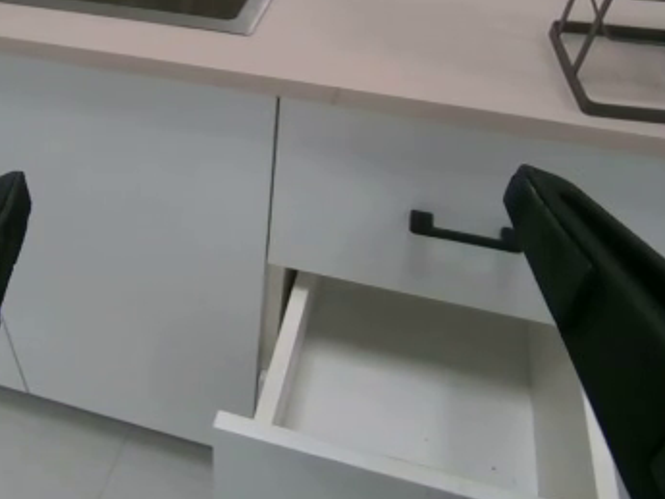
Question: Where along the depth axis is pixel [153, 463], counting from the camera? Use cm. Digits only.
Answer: 102

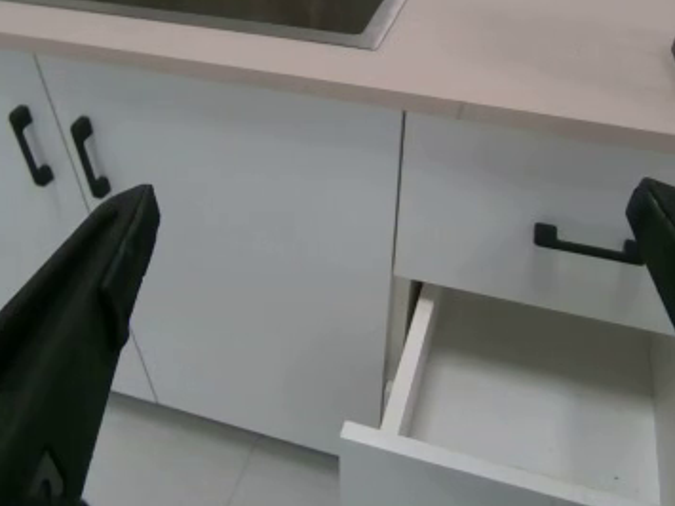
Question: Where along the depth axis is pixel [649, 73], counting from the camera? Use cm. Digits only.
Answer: 55

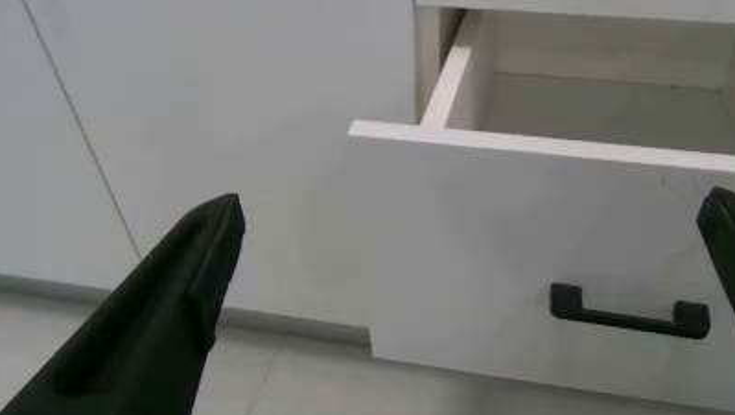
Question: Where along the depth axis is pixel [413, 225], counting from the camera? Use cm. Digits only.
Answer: 40

